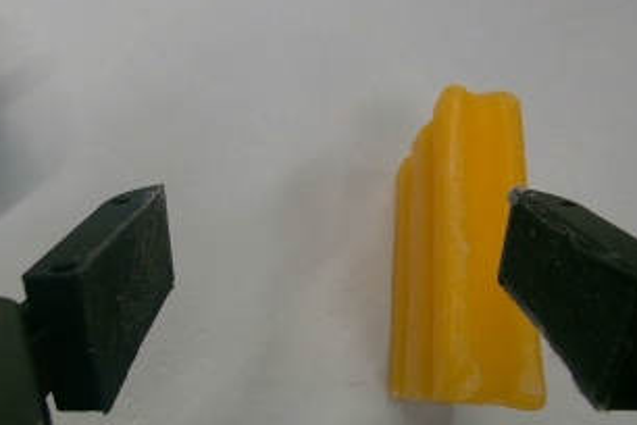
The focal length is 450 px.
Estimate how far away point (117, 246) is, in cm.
8.1
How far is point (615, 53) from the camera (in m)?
0.26
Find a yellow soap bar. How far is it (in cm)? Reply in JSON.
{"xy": [465, 342], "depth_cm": 13.2}
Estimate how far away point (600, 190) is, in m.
0.23
